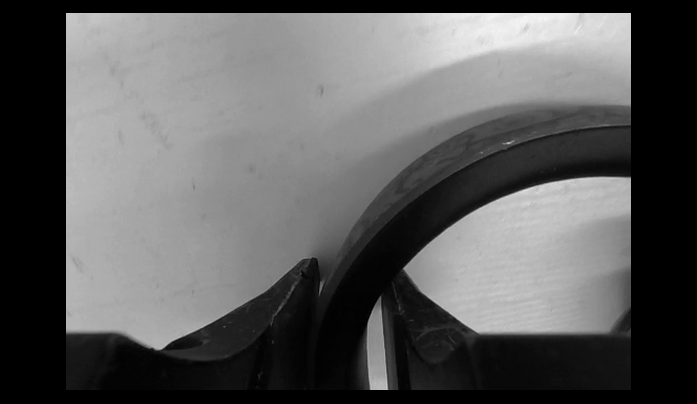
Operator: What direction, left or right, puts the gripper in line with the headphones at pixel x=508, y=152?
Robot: Right
